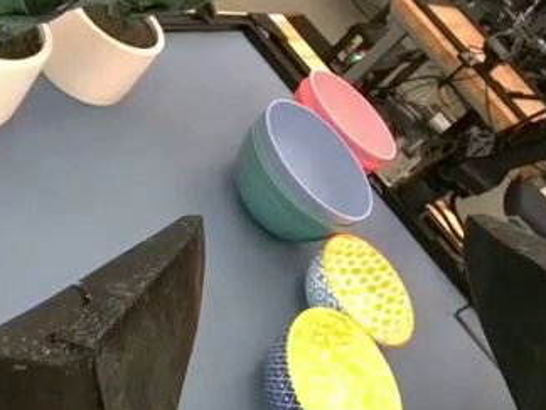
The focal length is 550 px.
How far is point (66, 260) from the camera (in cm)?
38.7
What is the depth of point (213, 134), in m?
0.616
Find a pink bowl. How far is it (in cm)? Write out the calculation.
Pixel: (327, 95)
Edge pixels: (309, 77), (390, 160)
Span in the image = √((390 − 309)² + (160 − 77)²) = 116 px
Real span ≈ 14.8 cm
Depth = focal length × real span ÷ span in the image = 550 × 14.8 ÷ 116 = 70.2 cm
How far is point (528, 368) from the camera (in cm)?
8.4
